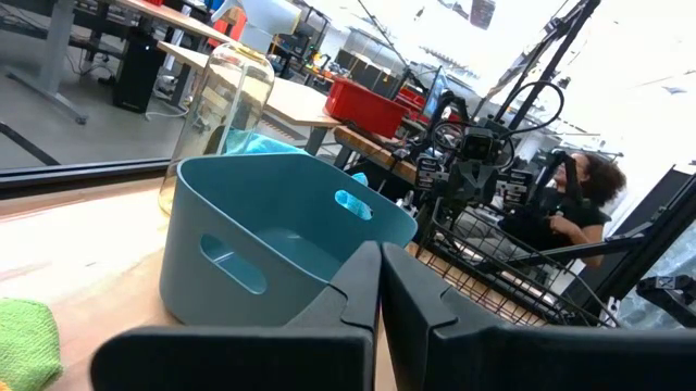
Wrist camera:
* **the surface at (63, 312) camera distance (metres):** 0.256
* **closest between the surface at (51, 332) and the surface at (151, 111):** surface at (51, 332)
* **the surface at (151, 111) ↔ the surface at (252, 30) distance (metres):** 3.357
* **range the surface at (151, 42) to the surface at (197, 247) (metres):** 3.430
